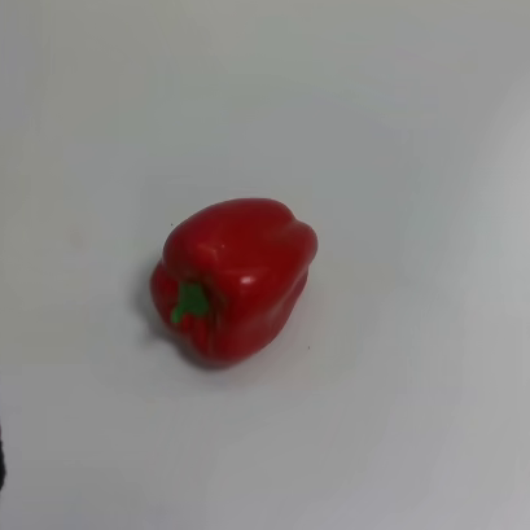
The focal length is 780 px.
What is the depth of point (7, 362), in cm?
42.0
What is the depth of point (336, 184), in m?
0.510
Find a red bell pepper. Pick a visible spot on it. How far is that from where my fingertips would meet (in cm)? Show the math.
Where the fingertips would meet: at (339, 424), depth ≈ 12.0 cm
Red bell pepper: at (230, 274), depth ≈ 37.3 cm
Forward = object depth - fingertip depth = 37.3 - 12.0 = 25.3 cm
Right of the fingertips ≈ -4.3 cm
Down from the fingertips ≈ -0.7 cm
Straight-line distance = √(forward² + right² + down²) = √(25.3² + (-4.3)² + (-0.7)²) = 25.7 cm
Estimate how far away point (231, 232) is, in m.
0.393
